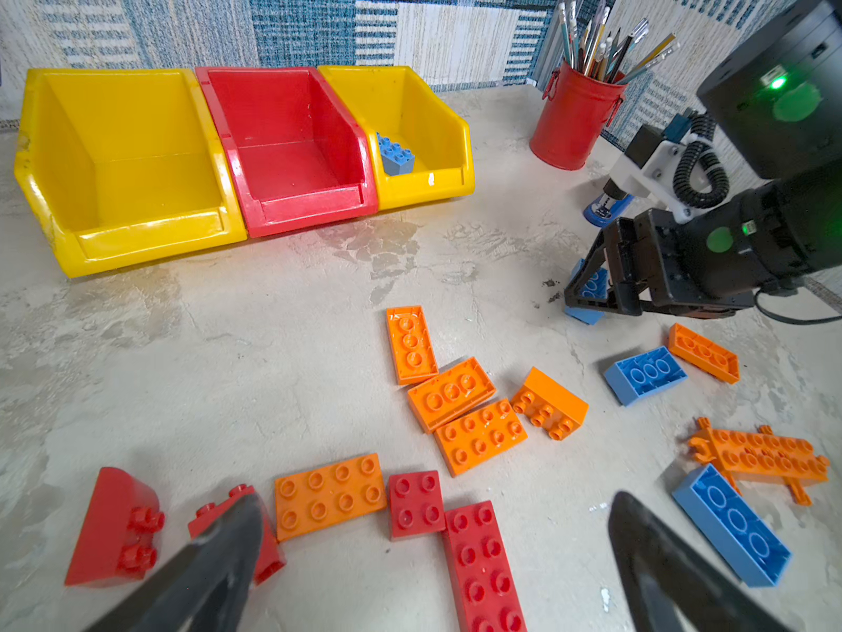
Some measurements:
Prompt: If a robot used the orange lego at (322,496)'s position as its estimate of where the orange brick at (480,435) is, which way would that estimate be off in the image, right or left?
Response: Left

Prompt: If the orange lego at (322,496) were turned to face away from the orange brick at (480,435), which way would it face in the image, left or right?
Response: Left

